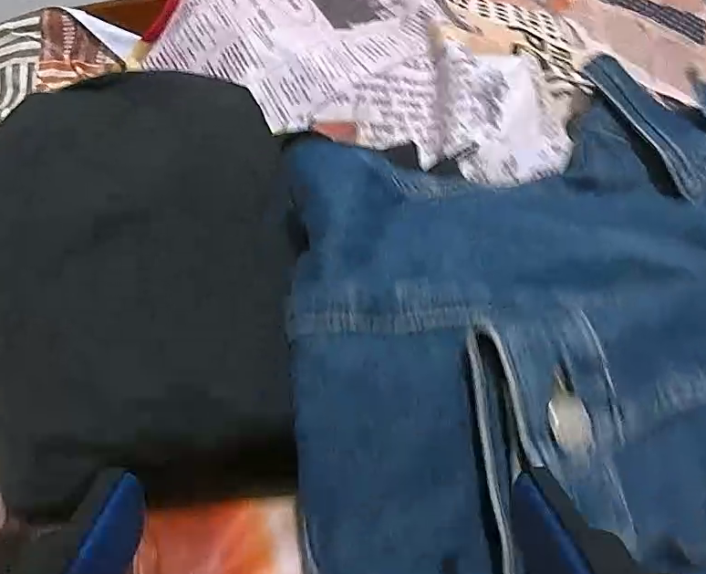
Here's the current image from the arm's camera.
Q1. Quick one: depth of the surface at (689,157)?
a. 27.6cm
b. 59.3cm
A1. a. 27.6cm

Q2. what is distance of the surface at (379,412) to the camera
a. 28.2cm
b. 71.3cm
c. 44.8cm
d. 17.7cm
A2. d. 17.7cm

Q3. How far back from the lens is the surface at (604,271)?
a. 10.0cm
b. 21.5cm
A3. b. 21.5cm

Q4. I want to know how far the surface at (528,172) is from the camera.
a. 16.5cm
b. 34.3cm
c. 8.0cm
d. 70.9cm
A4. b. 34.3cm

